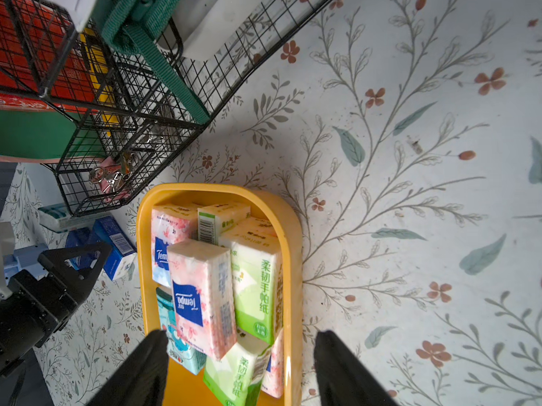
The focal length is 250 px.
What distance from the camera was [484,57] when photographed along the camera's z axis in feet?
0.566

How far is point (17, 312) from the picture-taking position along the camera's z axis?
0.742 feet

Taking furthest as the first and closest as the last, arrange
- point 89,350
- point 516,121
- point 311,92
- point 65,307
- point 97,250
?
1. point 89,350
2. point 97,250
3. point 65,307
4. point 311,92
5. point 516,121

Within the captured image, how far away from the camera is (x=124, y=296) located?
0.389m

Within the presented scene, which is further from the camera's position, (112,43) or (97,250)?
(97,250)

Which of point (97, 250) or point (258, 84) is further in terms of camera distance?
point (97, 250)

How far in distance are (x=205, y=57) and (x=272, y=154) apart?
107 mm

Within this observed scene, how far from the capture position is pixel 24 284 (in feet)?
0.757

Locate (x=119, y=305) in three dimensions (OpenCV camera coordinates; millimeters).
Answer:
(-259, 163, 397)

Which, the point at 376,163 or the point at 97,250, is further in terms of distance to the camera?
the point at 97,250

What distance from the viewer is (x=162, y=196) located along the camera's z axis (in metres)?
0.229

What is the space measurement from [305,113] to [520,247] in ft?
0.559

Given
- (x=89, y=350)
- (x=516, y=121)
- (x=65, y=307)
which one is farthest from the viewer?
(x=89, y=350)

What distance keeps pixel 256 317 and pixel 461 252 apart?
0.507 feet

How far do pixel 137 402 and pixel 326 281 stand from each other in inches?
7.66

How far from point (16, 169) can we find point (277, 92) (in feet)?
2.166

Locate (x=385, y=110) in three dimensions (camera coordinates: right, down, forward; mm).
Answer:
(85, -66, 199)

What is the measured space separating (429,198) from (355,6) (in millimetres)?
146

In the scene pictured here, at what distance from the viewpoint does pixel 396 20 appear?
0.188 meters

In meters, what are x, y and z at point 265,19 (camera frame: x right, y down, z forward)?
(-0.006, -0.155, 0.223)

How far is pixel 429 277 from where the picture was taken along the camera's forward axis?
20.2cm

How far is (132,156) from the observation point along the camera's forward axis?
12.59 inches

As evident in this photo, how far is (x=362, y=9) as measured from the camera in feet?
0.639
